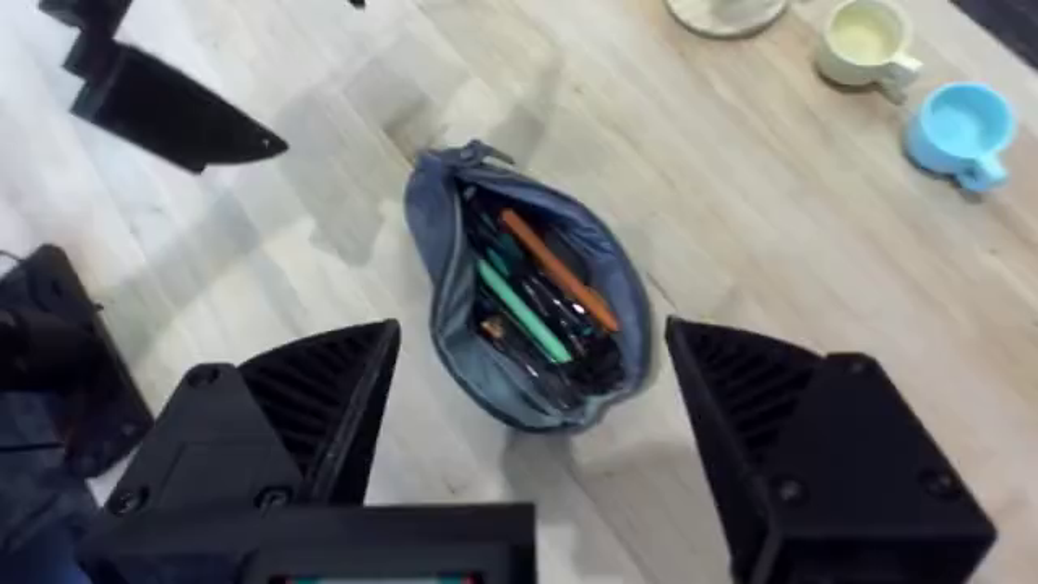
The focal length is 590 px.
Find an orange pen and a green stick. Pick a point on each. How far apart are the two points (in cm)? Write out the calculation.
Orange pen: pixel (558, 271), depth ≈ 41.0 cm
Green stick: pixel (523, 313), depth ≈ 40.8 cm
Offset in the image plane ≈ 3.8 cm
Depth offset = 41.0 − 40.8 = 0.2 cm
Distance = √(offset in the image plane² + depth offset²) = √(3.8² + 0.2²) = 3.8 cm
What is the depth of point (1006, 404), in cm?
38.5
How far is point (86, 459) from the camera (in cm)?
46.8
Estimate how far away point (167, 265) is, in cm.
50.6
